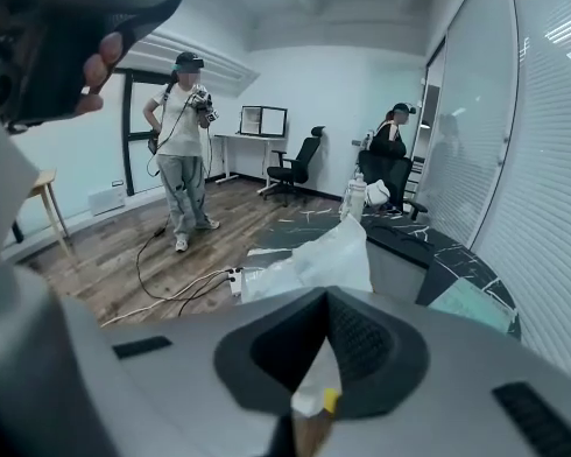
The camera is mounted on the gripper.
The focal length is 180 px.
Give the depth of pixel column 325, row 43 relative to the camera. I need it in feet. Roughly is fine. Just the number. 6
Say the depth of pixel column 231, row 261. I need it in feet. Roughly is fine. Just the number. 5
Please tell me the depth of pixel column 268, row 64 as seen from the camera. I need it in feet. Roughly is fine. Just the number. 8
